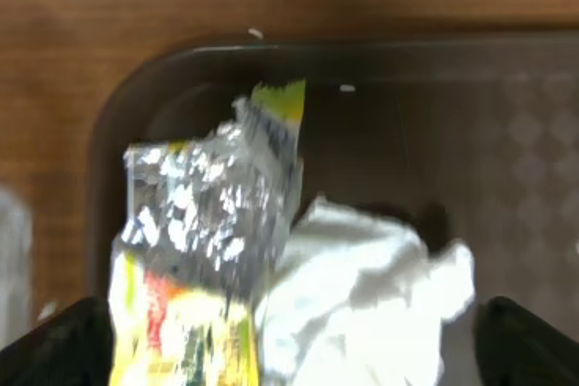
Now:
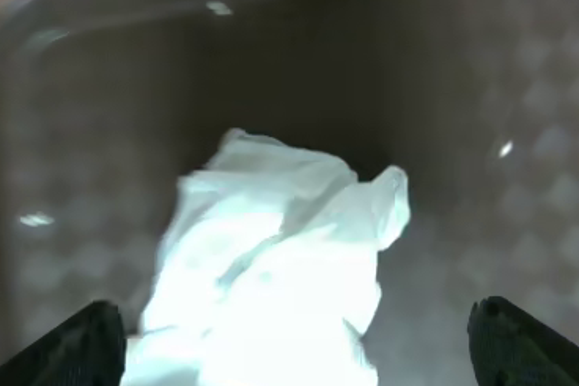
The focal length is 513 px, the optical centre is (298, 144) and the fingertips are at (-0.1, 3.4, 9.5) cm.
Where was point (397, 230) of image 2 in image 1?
[461, 306]
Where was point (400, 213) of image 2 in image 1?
[465, 290]
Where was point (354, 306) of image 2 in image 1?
[417, 368]
